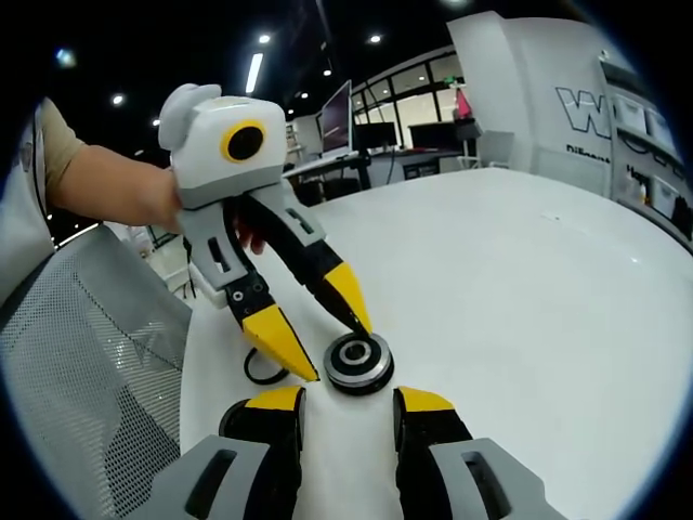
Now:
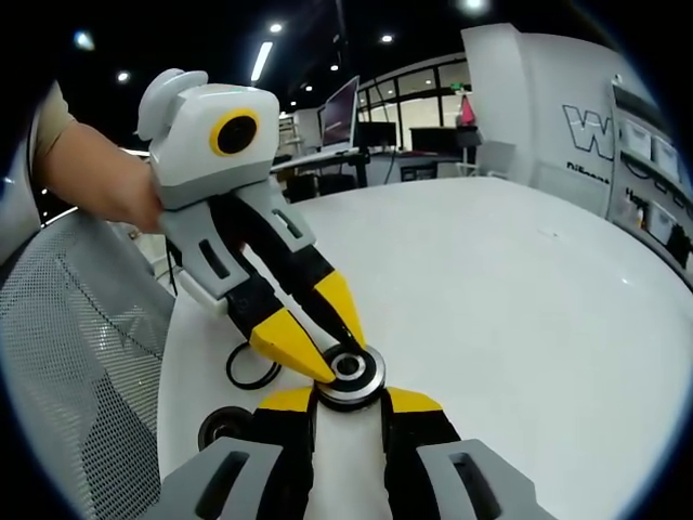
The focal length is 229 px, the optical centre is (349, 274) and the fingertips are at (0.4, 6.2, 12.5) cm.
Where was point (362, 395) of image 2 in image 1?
[368, 378]
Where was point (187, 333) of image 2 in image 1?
[206, 336]
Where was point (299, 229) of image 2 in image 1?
[311, 225]
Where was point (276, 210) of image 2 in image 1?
[289, 209]
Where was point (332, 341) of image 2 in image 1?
[345, 329]
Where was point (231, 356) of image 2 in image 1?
[248, 355]
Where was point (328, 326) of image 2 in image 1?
[338, 314]
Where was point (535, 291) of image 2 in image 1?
[538, 275]
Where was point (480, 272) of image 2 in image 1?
[483, 260]
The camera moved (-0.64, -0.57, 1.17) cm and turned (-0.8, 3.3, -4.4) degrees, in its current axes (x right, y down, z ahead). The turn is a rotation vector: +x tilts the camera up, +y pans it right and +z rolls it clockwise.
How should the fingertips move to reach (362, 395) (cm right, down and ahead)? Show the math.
In image 1: (368, 378)
Lens distortion: too large to triangulate
Depth by eye: about 10.8 cm
Right of the camera: about 0.7 cm
Down from the camera: about 6.4 cm
From the fingertips = (right, down, depth) - fingertips = (0.7, 6.4, 10.8) - (0.4, 6.2, 12.5) = (0.3, 0.2, -1.7) cm
Is that point where the fingertips would close? yes
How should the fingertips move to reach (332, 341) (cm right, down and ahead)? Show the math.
In image 1: (345, 329)
Lens distortion: too large to triangulate
Depth by eye: about 16.3 cm
Right of the camera = (x - centre x) * depth / focal length = (332 - 349) * 16.3 / 229 = -1.2 cm
Down from the camera = (y - centre y) * depth / focal length = (341 - 274) * 16.3 / 229 = 4.8 cm
From the fingertips = (right, down, depth) - fingertips = (-1.2, 4.8, 16.3) - (0.4, 6.2, 12.5) = (-1.6, -1.4, 3.8) cm
Is that point where the fingertips would close? no
